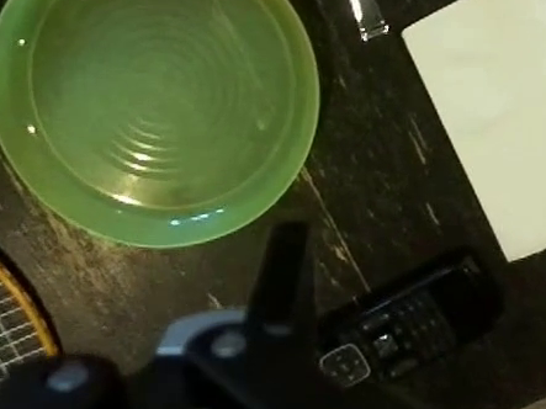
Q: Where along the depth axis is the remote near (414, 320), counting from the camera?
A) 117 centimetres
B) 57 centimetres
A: B) 57 centimetres
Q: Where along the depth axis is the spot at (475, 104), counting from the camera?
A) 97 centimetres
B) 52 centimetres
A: B) 52 centimetres
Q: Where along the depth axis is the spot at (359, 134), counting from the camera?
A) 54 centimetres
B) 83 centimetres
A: A) 54 centimetres
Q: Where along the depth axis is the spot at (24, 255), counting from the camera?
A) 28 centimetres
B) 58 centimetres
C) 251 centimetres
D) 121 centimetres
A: B) 58 centimetres
